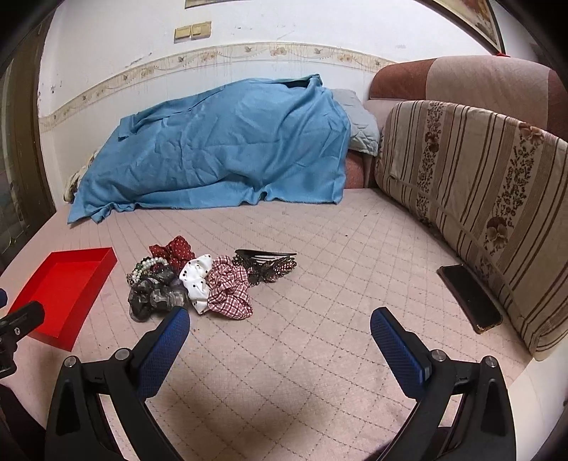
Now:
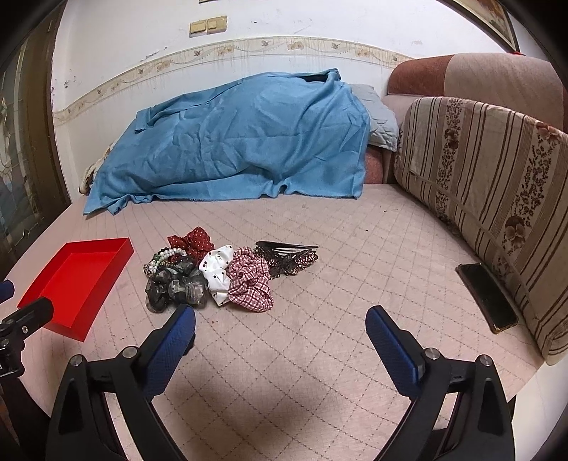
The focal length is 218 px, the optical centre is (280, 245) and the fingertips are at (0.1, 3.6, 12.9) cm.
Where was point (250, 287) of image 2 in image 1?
[229, 295]
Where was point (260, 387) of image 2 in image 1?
[241, 393]
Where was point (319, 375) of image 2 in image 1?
[299, 380]
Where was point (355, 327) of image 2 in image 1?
[335, 332]
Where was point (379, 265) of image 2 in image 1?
[358, 270]
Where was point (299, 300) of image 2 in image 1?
[278, 307]
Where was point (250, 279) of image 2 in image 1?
[228, 288]
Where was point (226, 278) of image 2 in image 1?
[205, 287]
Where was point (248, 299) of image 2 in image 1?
[227, 307]
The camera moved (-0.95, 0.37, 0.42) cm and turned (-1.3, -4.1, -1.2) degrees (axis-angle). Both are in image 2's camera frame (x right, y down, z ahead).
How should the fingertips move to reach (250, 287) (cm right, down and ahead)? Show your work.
In image 1: (229, 295)
Lens distortion: small
Without the rotation = (229, 295) rotated by (1.3, 4.1, 1.2) degrees = (244, 288)
Parallax in x = 244 - 250 = -6 px, too small to triangulate
Estimated depth ≈ 26.6 cm
Right of the camera = (x - centre x) · depth / focal length = (250 - 280) · 26.6 / 218 = -3.7 cm
Down from the camera = (y - centre y) · depth / focal length = (287 - 245) · 26.6 / 218 = 5.1 cm
From the fingertips = (right, down, depth) - fingertips = (-3.7, 5.1, 26.6) - (0.1, 3.6, 12.9) = (-3.8, 1.5, 13.7) cm
Between the fingers? no
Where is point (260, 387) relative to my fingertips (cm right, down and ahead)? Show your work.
In image 1: (241, 393)
Lens distortion: too large to triangulate
Estimated depth ≈ 19.0 cm
Right of the camera ≈ -2.0 cm
Down from the camera ≈ 14.6 cm
From the fingertips = (right, down, depth) - fingertips = (-2.0, 14.6, 19.0) - (0.1, 3.6, 12.9) = (-2.1, 11.0, 6.1) cm
Between the fingers? no
